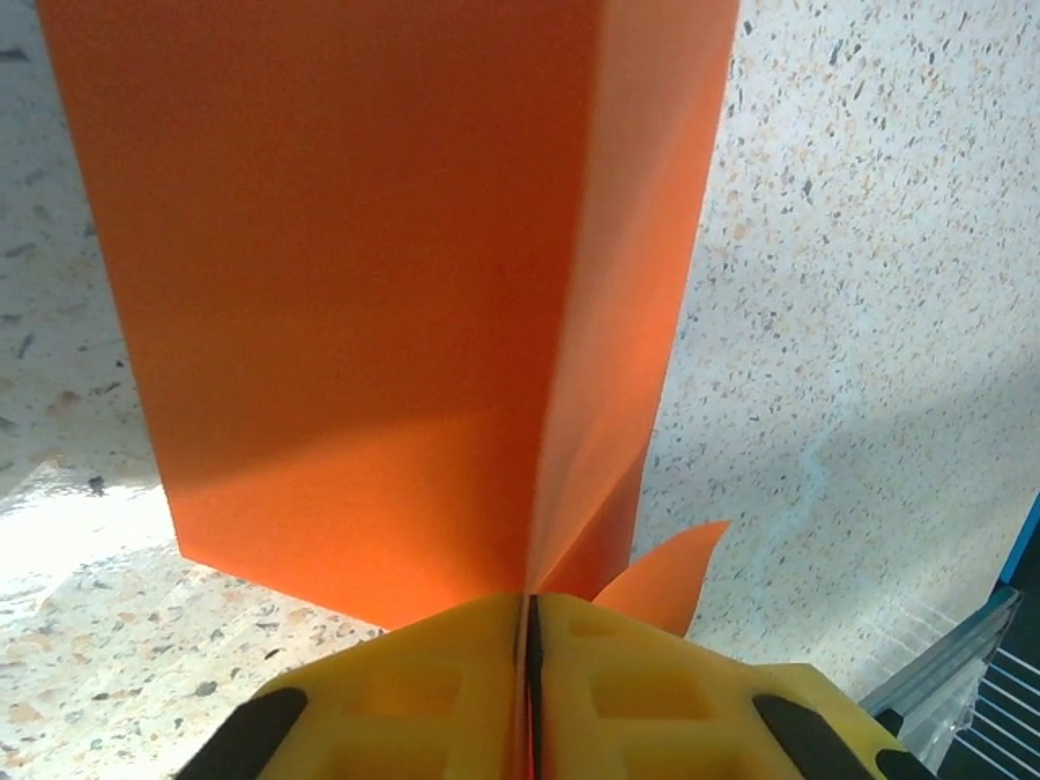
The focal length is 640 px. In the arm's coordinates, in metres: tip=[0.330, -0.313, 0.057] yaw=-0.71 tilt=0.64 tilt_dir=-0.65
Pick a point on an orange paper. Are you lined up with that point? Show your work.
Orange paper: pixel (374, 293)
Where the gripper would land if lowered straight down: (414, 504)
Offset right in the picture ≈ -0.004 m
Offset up in the picture ≈ 0.043 m
Picture right, in the arm's axes = (cos(yaw), sin(yaw)) = (cos(-0.71), sin(-0.71)) = (0.758, -0.652)
Picture up, in the arm's axes = (-sin(yaw), cos(yaw)) = (0.652, 0.758)
Move = offset right × picture right + offset up × picture up = -0.004 × (0.758, -0.652) + 0.043 × (0.652, 0.758) = (0.025, 0.035) m
Goal = tip + move = (0.330, -0.313) + (0.025, 0.035) = (0.355, -0.278) m
Distance to move = √(0.025² + 0.035²) = 0.043 m
Lined up (within 0.02 m)? 0.043 ≥ 0.02, so no
